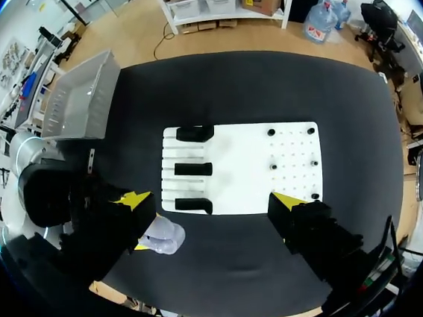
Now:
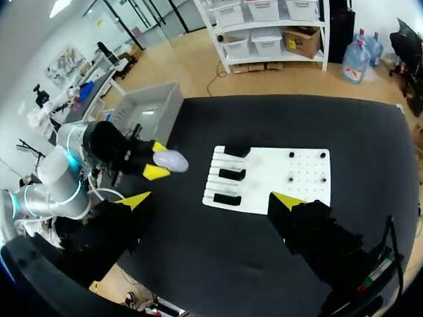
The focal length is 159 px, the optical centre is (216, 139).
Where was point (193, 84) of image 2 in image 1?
[138, 50]
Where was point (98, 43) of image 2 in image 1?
[40, 29]
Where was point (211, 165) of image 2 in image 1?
[163, 156]
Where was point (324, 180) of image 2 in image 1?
[315, 162]
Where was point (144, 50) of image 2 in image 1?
[87, 25]
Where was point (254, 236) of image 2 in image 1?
[236, 239]
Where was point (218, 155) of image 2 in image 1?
[169, 142]
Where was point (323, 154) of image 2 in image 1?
[311, 130]
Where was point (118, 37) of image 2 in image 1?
[60, 18]
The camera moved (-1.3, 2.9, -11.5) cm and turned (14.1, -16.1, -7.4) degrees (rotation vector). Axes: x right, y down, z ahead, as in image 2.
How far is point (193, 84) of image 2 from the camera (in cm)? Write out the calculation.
In image 1: (138, 50)
Lens distortion: too large to triangulate
Depth by eye ≈ 187.0 cm
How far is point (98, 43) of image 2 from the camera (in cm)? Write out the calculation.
In image 1: (40, 29)
Lens distortion: too large to triangulate
Depth by eye ≈ 230.0 cm
